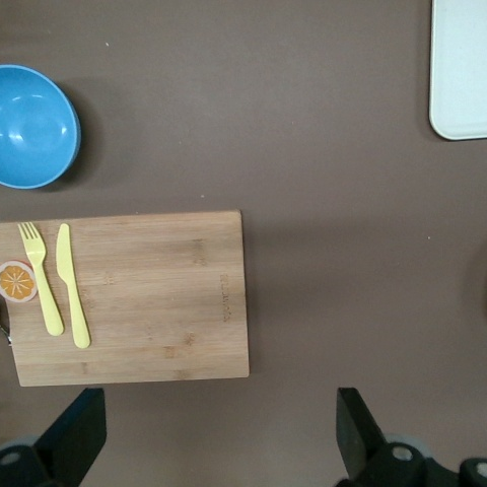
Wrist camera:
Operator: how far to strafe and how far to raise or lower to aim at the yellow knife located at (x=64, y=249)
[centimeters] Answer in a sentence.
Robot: To point right at the yellow knife located at (x=64, y=249), I need to shift 22.9 cm to the left and 3.0 cm up.
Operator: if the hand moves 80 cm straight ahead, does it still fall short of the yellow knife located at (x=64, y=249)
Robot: no
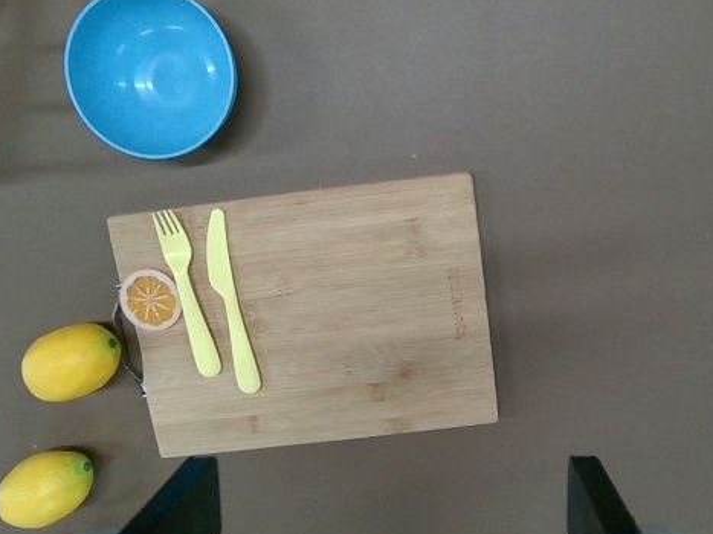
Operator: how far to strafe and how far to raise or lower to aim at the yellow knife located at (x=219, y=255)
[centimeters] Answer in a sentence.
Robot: To point right at the yellow knife located at (x=219, y=255), I need to shift 18.3 cm to the left and 2.1 cm up.
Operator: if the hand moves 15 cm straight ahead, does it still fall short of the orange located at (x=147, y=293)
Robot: yes
